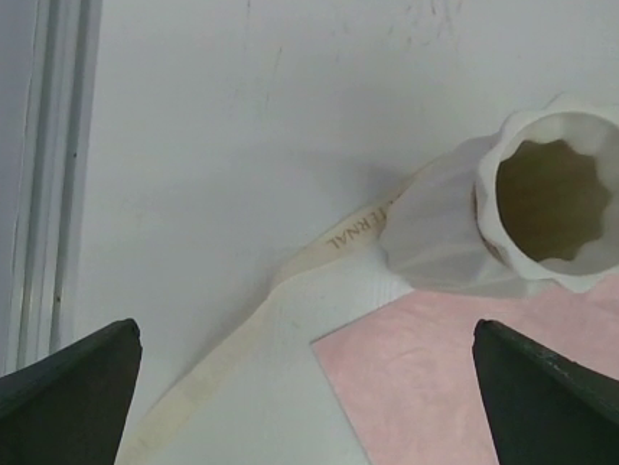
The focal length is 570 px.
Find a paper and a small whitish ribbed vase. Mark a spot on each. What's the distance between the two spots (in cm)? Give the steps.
Paper: pixel (398, 367), depth ≈ 43.3 cm
Small whitish ribbed vase: pixel (549, 185), depth ≈ 23.9 cm
Gap in the image plane ≈ 11.6 cm
Depth gap = 43.3 - 23.9 = 19.4 cm
Straight-line distance = √(gap in the image plane² + depth gap²) = √(11.6² + 19.4²) = 22.6 cm
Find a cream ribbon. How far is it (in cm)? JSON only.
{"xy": [354, 233], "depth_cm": 43.6}
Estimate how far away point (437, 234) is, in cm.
25.7
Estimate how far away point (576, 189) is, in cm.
22.9
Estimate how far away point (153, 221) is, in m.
0.439
